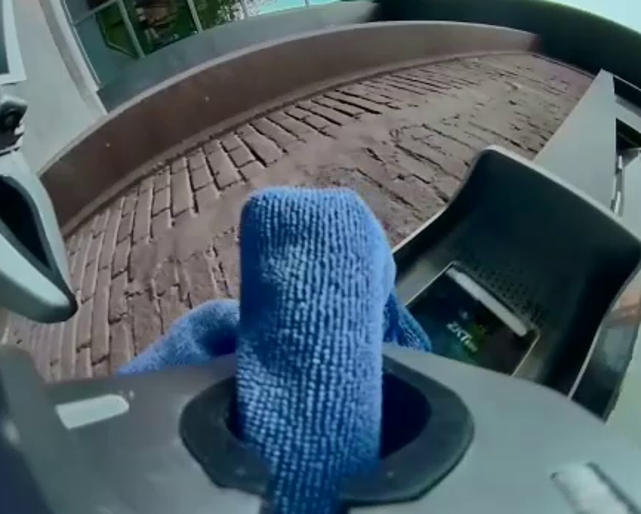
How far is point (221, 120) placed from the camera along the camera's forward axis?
702mm

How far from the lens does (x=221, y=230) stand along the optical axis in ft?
1.36

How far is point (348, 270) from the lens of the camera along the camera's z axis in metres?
0.06

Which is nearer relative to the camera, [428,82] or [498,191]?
[498,191]

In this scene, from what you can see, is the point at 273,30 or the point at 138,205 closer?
the point at 138,205

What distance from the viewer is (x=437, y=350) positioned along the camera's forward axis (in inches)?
4.38

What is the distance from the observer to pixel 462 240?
0.14 meters

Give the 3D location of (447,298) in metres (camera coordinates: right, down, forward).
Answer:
(0.077, 0.027, 0.125)

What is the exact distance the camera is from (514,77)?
2.326 feet

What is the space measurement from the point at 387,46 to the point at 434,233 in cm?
117.8

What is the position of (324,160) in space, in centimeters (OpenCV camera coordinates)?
(0.9, -21.9, 47.9)

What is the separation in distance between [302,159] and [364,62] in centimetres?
74.2

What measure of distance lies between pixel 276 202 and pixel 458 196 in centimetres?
14.7

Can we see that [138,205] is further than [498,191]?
Yes

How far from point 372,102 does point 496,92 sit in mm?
563

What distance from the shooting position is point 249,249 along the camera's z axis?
66mm

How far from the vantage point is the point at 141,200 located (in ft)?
1.86

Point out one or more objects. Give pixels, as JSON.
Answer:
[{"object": "cloth", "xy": [308, 329]}]
